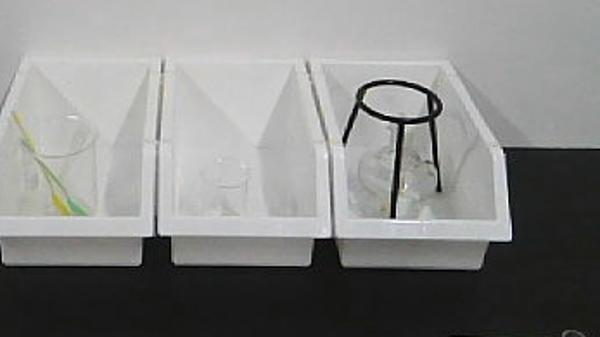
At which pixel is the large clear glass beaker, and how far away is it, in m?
(54, 152), 0.953 m
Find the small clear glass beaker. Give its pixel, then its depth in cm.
(227, 159), 96.1 cm
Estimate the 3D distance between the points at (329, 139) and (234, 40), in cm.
18.8
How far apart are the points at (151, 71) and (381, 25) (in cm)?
25.3
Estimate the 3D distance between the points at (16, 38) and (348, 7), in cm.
36.1
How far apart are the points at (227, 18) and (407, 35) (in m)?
0.196
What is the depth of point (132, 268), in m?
0.790
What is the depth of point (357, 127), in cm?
94.6
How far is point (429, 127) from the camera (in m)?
0.947
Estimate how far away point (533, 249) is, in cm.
81.5
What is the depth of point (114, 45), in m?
0.937
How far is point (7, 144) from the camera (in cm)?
80.1
